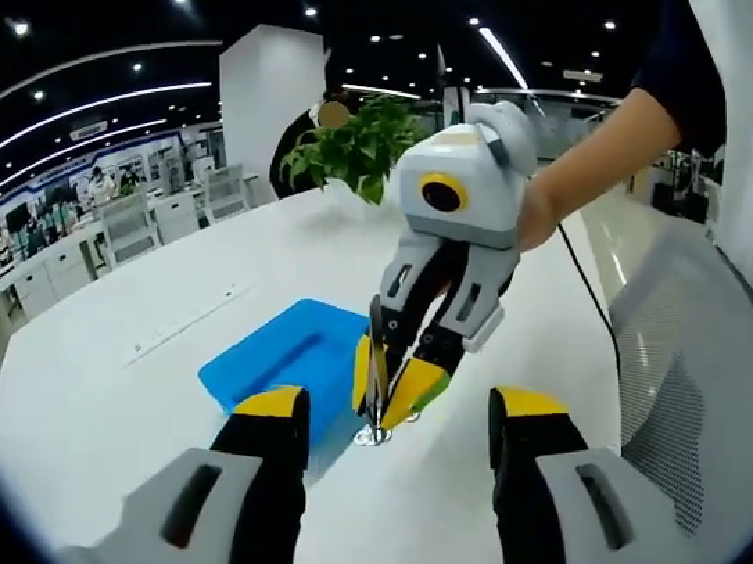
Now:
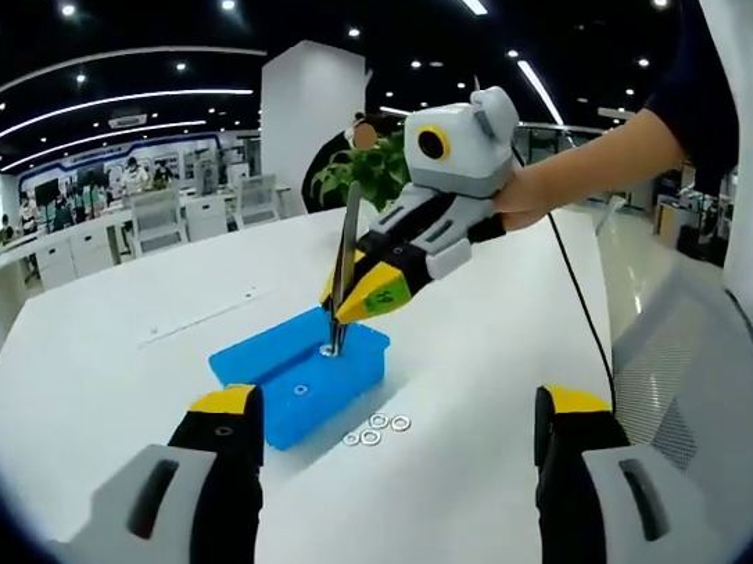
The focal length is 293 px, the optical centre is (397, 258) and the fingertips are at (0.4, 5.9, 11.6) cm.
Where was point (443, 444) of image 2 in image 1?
[454, 433]
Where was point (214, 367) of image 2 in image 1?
[204, 380]
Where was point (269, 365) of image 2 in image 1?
[262, 368]
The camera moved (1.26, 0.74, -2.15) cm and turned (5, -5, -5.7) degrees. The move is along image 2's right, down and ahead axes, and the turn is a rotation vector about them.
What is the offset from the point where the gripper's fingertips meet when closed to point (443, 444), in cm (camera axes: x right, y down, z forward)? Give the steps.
Same point in image 1: (454, 433)
Lens distortion: too large to triangulate
Depth by eye ≈ 22.7 cm
Right of the camera ≈ 4.2 cm
Down from the camera ≈ 17.0 cm
From the fingertips = (right, down, depth) - fingertips = (4.2, 17.0, 22.7) - (0.4, 5.9, 11.6) = (3.8, 11.1, 11.1) cm
Is that point where the fingertips would close? no
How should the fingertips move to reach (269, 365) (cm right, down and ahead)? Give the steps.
Same point in image 1: (262, 368)
Lens distortion: large, but it mostly cancels out here
With the camera's turn undone = (262, 368) rotated by (-5, 5, 5.7) degrees = (276, 380)
Shift in y = 380 - 365 = 15 px
Pixels from centre = 380 - 258 = 122 px
Depth = (focal length * move down - pixels from centre * move ahead) / shift = (293 * 0.74 - 122 * (-2.15)) / 15 = (216.82 - (-262.3)) / 15 = 479.12 / 15 = 31.9 cm
Right of the camera ≈ -15.7 cm
Down from the camera ≈ 13.1 cm
From the fingertips = (right, down, depth) - fingertips = (-15.7, 13.1, 31.9) - (0.4, 5.9, 11.6) = (-16.1, 7.2, 20.3) cm
Is that point where the fingertips would close? no
